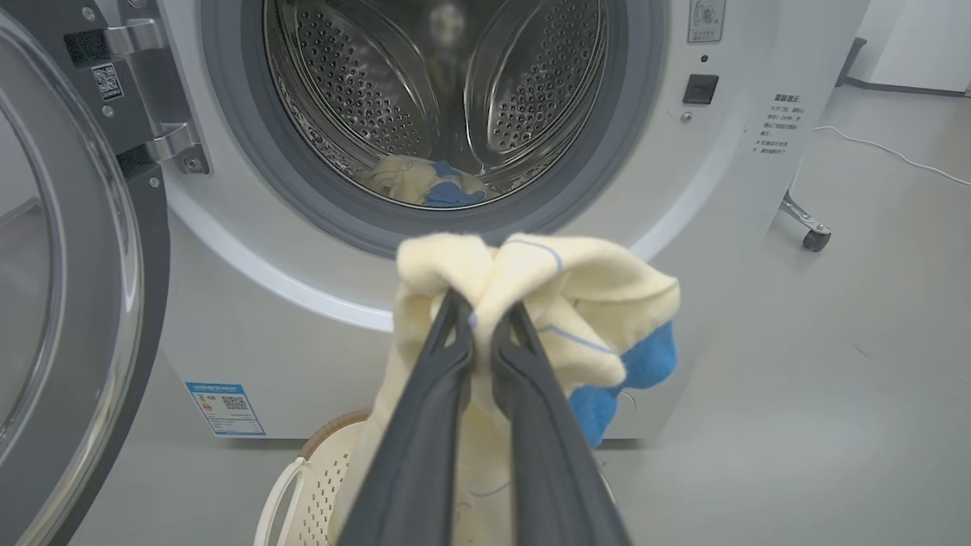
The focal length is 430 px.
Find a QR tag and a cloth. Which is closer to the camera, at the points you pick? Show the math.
QR tag: pixel (105, 74), depth ≈ 25.1 cm
Cloth: pixel (418, 182), depth ≈ 42.0 cm
Comparison: 25.1 < 42.0
Answer: QR tag
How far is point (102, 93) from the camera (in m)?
0.25
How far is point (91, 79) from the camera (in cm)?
24.3
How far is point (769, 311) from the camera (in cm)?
80.6
